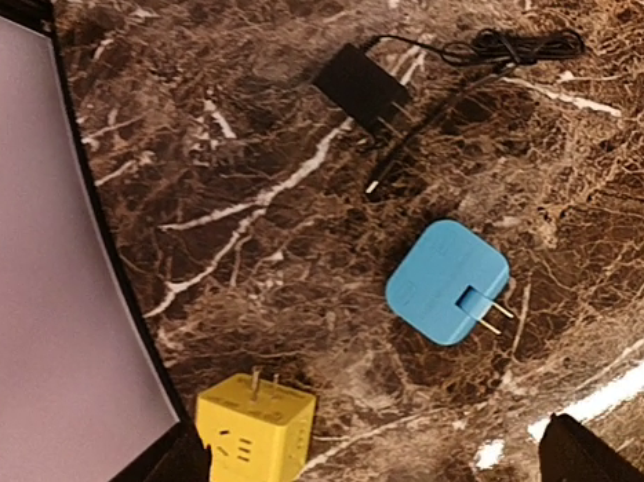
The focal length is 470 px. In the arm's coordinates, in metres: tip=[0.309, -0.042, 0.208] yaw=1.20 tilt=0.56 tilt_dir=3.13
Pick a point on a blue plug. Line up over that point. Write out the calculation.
Blue plug: at (441, 288)
Spot straight below the gripper: (440, 320)
Offset right in the picture ≈ 0.000 m
Offset up in the picture ≈ 0.018 m
Picture right, in the arm's axes = (cos(yaw), sin(yaw)) = (cos(1.20), sin(1.20)) = (0.362, 0.932)
Picture up, in the arm's axes = (-sin(yaw), cos(yaw)) = (-0.932, 0.362)
Move = offset right * picture right + offset up * picture up = 0.000 * (0.362, 0.932) + 0.018 * (-0.932, 0.362) = (-0.017, 0.007) m
New position = tip + move = (0.309, -0.042) + (-0.017, 0.007) = (0.292, -0.035) m
Distance to move = sqrt((-0.017)^2 + 0.007^2) = 0.018 m
Lined up to begin with (within 0.02 m)? 0.018 < 0.02, so yes
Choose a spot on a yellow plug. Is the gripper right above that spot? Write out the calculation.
Yellow plug: at (255, 428)
Spot straight below the gripper: (440, 320)
Offset right in the picture ≈ -0.102 m
Offset up in the picture ≈ -0.061 m
Picture right, in the arm's axes = (cos(yaw), sin(yaw)) = (cos(1.20), sin(1.20)) = (0.362, 0.932)
Picture up, in the arm's axes = (-sin(yaw), cos(yaw)) = (-0.932, 0.362)
Move = offset right * picture right + offset up * picture up = -0.102 * (0.362, 0.932) + (-0.061) * (-0.932, 0.362) = (0.020, -0.117) m
New position = tip + move = (0.309, -0.042) + (0.020, -0.117) = (0.329, -0.159) m
Distance to move = sqrt(0.020^2 + (-0.117)^2) = 0.119 m
Lined up (within 0.02 m)? 0.119 >= 0.02, so no
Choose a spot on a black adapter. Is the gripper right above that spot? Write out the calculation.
Black adapter: at (356, 84)
Spot straight below the gripper: (440, 320)
Offset right in the picture ≈ -0.045 m
Offset up in the picture ≈ 0.141 m
Picture right, in the arm's axes = (cos(yaw), sin(yaw)) = (cos(1.20), sin(1.20)) = (0.362, 0.932)
Picture up, in the arm's axes = (-sin(yaw), cos(yaw)) = (-0.932, 0.362)
Move = offset right * picture right + offset up * picture up = -0.045 * (0.362, 0.932) + 0.141 * (-0.932, 0.362) = (-0.148, 0.009) m
New position = tip + move = (0.309, -0.042) + (-0.148, 0.009) = (0.161, -0.033) m
Distance to move = sqrt((-0.148)^2 + 0.009^2) = 0.148 m
Lined up (within 0.02 m)? 0.148 >= 0.02, so no
